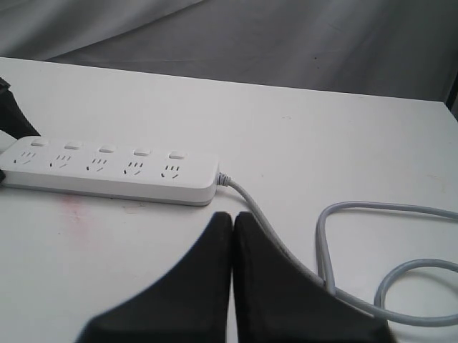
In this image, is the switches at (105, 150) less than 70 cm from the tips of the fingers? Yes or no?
Yes.
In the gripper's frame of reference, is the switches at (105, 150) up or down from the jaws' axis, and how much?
6.7 cm down.
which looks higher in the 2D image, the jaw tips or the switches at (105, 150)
The switches at (105, 150).
